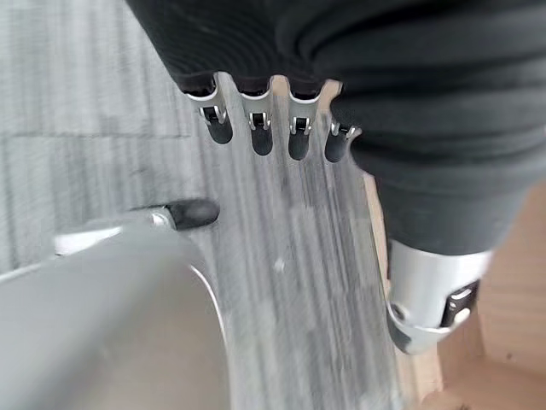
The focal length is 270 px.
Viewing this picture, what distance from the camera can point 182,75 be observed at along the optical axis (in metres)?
0.091

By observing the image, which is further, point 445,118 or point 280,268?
point 280,268

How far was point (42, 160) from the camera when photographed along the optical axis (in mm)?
533

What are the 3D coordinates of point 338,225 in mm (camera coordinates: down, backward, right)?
(15, -774, 172)

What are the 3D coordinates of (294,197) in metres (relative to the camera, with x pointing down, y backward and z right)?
(-0.061, -0.733, 0.043)

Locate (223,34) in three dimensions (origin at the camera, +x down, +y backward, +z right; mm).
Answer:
(-43, -63, -13)

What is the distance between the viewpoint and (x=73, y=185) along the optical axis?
544mm

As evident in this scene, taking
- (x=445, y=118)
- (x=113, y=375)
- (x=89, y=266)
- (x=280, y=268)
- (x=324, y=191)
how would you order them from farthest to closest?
(x=324, y=191), (x=280, y=268), (x=89, y=266), (x=113, y=375), (x=445, y=118)

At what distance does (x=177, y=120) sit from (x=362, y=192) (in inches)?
20.88

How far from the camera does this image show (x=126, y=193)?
1.887 ft

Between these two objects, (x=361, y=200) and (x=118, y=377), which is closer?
(x=118, y=377)

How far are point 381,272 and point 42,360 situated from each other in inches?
30.82

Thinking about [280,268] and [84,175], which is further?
[280,268]

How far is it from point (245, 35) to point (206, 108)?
8.7 cm

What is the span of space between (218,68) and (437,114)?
66 mm

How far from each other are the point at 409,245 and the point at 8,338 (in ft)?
0.582

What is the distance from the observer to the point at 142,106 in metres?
0.624

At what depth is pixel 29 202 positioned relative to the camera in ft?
1.678

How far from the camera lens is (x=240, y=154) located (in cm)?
69.3

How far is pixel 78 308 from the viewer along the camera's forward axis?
15.6 centimetres

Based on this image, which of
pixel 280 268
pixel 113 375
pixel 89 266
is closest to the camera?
pixel 113 375

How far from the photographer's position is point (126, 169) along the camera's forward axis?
584 mm

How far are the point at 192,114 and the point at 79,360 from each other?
633mm
